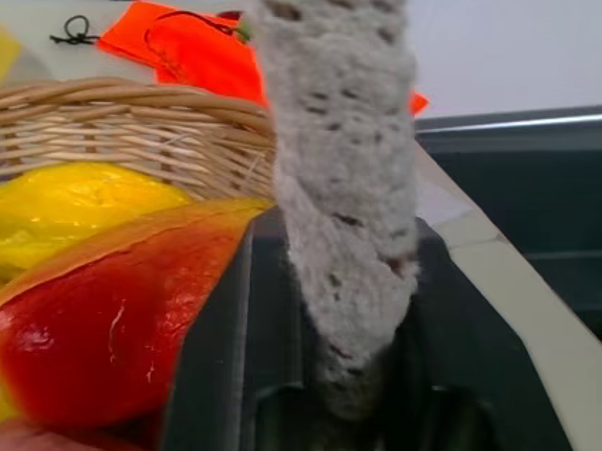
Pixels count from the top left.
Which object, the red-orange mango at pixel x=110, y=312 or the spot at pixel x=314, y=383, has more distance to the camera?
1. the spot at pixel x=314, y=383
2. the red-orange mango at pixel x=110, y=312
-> 2.
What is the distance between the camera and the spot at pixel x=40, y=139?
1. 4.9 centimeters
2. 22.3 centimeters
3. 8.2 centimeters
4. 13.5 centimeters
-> 2.
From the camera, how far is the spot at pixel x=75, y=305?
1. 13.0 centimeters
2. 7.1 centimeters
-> 1.
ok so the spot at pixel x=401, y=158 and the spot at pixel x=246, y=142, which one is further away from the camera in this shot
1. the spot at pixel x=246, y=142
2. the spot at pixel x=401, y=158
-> 1.
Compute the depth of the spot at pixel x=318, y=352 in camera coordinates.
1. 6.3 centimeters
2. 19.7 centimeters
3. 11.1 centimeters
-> 1.
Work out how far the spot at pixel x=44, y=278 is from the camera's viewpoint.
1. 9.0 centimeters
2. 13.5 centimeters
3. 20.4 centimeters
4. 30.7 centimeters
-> 2.
